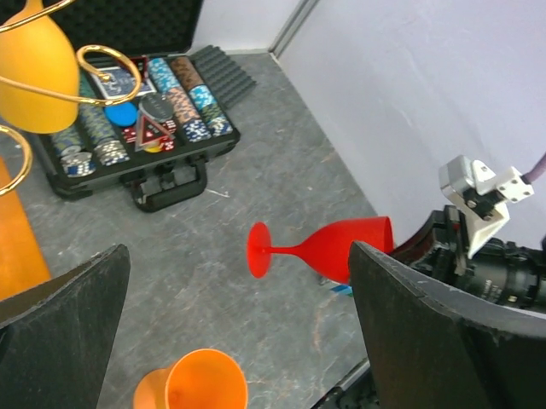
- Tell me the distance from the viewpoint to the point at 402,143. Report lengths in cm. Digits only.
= 82.4
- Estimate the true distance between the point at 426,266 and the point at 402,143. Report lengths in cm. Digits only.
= 52.9
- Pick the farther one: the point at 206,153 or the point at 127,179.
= point at 206,153
